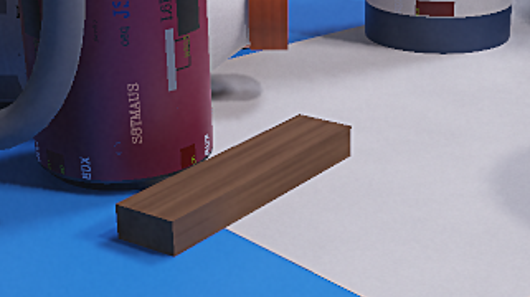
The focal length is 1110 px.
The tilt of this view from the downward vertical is 69 deg.
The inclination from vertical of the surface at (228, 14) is 5 deg.
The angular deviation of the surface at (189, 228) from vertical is 0 deg.
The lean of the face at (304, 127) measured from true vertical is 90 deg.
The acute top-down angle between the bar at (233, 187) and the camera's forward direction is 37 deg.
